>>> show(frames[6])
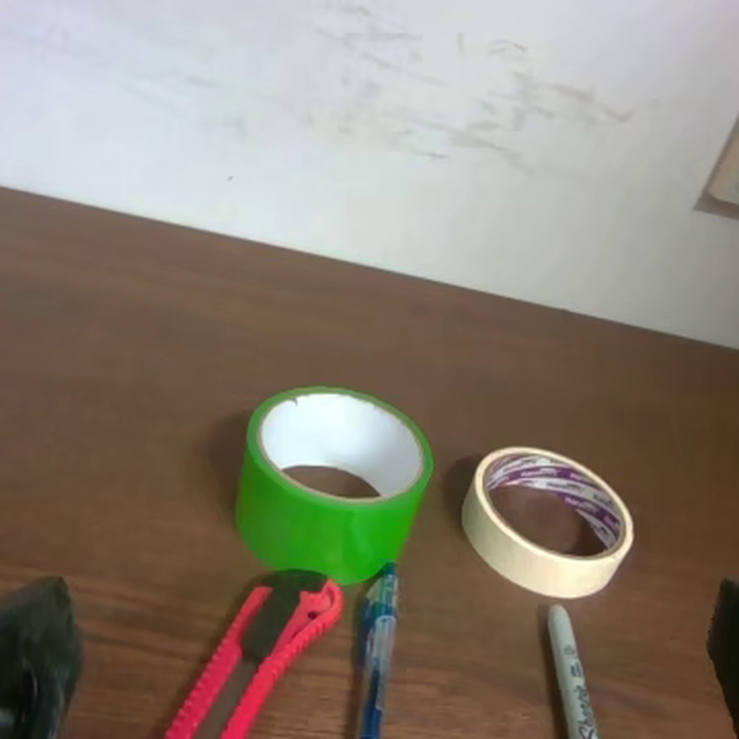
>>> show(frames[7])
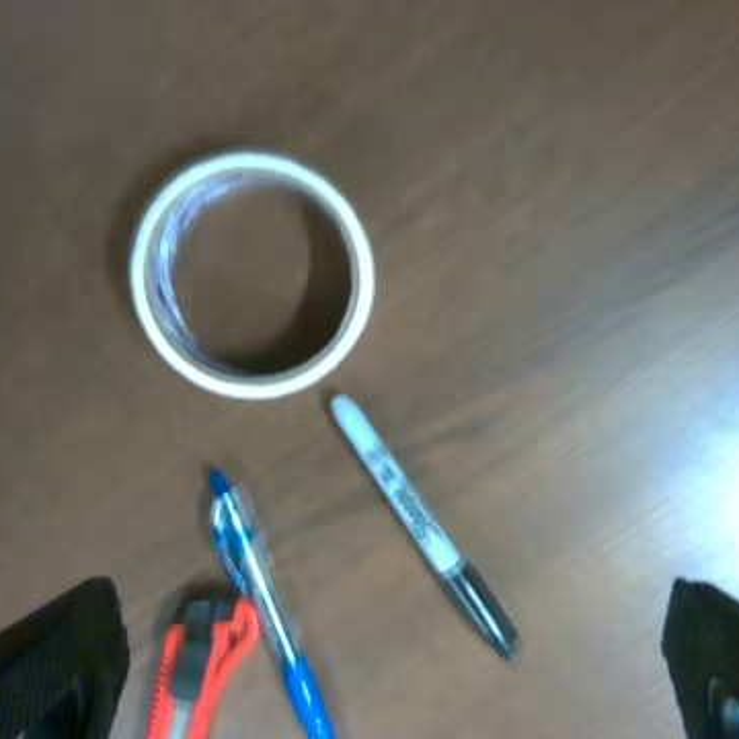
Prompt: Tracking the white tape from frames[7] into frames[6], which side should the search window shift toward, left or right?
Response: right

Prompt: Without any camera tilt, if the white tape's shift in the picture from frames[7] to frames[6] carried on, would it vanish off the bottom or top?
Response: bottom

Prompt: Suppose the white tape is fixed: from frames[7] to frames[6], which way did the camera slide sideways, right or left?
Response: left

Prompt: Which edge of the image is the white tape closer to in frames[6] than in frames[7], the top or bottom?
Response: bottom

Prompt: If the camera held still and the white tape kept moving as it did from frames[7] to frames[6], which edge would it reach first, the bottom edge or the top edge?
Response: the bottom edge

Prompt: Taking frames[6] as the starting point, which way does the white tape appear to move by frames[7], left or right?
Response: left

